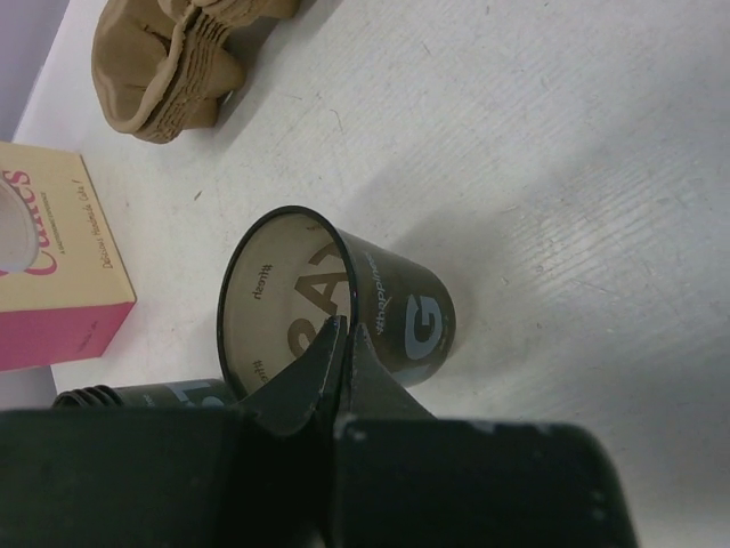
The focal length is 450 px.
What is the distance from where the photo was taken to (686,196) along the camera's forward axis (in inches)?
6.91

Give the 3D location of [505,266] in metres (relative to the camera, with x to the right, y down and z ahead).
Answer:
(0.070, -0.006, 0.219)

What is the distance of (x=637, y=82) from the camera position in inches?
7.26

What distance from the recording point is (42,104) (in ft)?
1.91

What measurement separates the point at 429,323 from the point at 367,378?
4.50 inches

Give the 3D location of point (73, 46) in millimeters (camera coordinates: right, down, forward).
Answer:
(-339, -273, 520)

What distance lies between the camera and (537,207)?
210 millimetres

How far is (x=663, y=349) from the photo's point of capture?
0.18m

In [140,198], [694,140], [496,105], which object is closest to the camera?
[694,140]

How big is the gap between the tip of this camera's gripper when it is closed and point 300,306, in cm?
7.8

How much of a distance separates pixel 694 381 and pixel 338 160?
215mm

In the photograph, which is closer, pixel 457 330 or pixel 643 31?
pixel 643 31

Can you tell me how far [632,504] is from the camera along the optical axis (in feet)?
0.62

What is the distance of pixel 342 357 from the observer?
109mm

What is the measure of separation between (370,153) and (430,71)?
5.6 centimetres

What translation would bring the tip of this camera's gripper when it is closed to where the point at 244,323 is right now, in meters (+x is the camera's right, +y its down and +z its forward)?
(-0.050, 0.004, 0.059)

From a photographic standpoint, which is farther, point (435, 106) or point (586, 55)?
point (435, 106)

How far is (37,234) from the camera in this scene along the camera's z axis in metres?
0.42

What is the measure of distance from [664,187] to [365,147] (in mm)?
156

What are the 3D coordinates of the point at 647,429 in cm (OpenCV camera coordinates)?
(11.9, 6.3, 18.5)

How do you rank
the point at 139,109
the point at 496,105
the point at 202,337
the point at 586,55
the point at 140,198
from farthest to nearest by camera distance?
the point at 140,198 → the point at 202,337 → the point at 139,109 → the point at 496,105 → the point at 586,55

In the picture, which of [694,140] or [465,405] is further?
[465,405]

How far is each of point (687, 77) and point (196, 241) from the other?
13.35 inches

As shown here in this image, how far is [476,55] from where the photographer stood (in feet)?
0.74

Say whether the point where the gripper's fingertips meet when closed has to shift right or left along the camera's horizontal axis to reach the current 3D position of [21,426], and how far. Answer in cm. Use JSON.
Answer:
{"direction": "left", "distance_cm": 2.0}

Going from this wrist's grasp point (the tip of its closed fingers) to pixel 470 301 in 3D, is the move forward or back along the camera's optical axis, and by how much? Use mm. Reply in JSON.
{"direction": "forward", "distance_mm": 82}

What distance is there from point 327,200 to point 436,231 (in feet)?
0.27
